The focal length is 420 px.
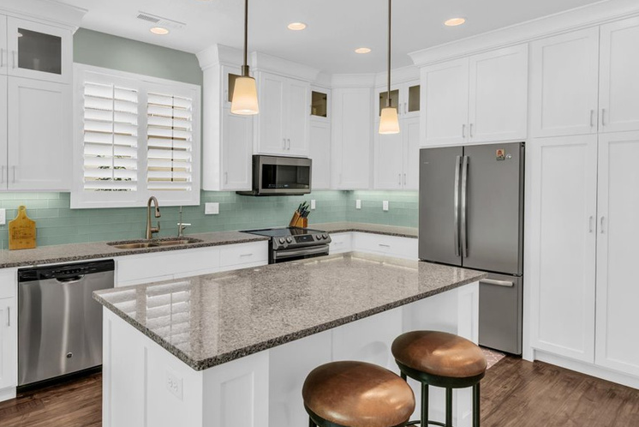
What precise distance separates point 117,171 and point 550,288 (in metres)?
3.59

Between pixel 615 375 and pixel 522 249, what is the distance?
1.02 meters

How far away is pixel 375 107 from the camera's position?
16.6ft

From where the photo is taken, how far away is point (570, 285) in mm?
3380

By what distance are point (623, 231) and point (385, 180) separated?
2.36 meters

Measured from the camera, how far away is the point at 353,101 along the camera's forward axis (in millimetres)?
5069

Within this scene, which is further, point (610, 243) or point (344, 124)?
point (344, 124)

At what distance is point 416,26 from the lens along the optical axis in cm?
337

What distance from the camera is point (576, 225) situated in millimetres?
3321

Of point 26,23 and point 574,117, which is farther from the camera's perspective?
point 574,117

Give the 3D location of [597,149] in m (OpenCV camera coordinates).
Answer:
(1.97, -0.47, 3.18)

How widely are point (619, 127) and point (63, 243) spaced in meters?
4.20

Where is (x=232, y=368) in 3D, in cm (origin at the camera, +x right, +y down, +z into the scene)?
(-28, 48, 135)

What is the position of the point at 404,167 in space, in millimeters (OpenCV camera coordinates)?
(940, -527, 4825)

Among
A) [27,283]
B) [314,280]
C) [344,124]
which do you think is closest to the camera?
[314,280]

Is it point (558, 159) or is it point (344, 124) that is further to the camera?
point (344, 124)

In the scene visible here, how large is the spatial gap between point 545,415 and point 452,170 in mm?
1949

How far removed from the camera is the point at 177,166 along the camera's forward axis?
12.7ft

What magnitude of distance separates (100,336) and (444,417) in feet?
7.66

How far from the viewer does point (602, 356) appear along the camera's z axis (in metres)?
3.26

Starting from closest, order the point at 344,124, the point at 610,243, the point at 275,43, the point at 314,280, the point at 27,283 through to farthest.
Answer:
the point at 314,280 < the point at 27,283 < the point at 610,243 < the point at 275,43 < the point at 344,124

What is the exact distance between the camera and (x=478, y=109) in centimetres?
377

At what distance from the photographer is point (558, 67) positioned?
3.33m
